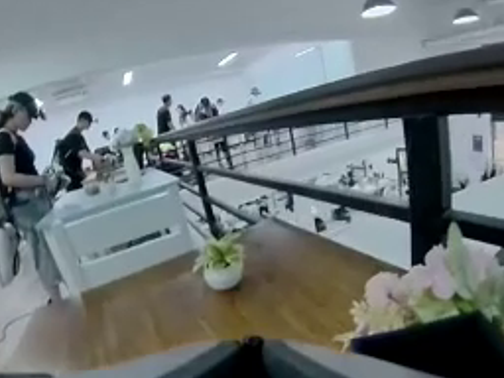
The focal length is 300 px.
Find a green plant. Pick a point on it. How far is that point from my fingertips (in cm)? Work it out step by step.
Where the fingertips would meet: pixel (231, 334), depth ≈ 10.7 cm
Green plant: pixel (221, 254), depth ≈ 45.9 cm
Ahead = object depth − fingertip depth = 45.9 − 10.7 = 35.2 cm
Right of the fingertips ≈ -3.7 cm
Down from the fingertips ≈ 4.1 cm
Straight-line distance = √(ahead² + right² + down²) = √(35.2² + (-3.7)² + 4.1²) = 35.6 cm
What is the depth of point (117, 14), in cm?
339.3
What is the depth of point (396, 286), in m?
0.27
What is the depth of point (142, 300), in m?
0.49
